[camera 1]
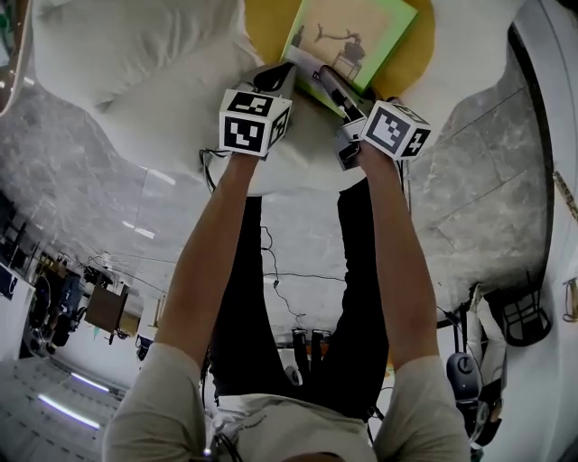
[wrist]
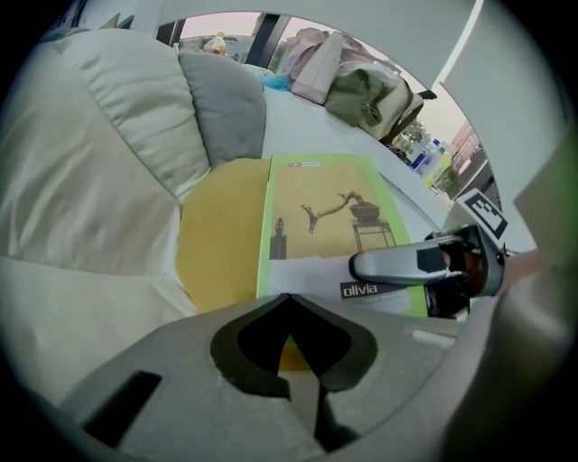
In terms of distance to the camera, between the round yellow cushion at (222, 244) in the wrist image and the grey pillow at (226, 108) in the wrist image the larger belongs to the grey pillow.
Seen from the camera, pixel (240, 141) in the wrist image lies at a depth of 26.4cm.
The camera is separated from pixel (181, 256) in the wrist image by 13.5cm.
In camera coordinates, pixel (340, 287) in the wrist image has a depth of 10.3cm.
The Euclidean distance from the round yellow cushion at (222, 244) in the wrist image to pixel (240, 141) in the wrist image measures 24.2cm.
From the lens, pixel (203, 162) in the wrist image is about 22.3cm away.
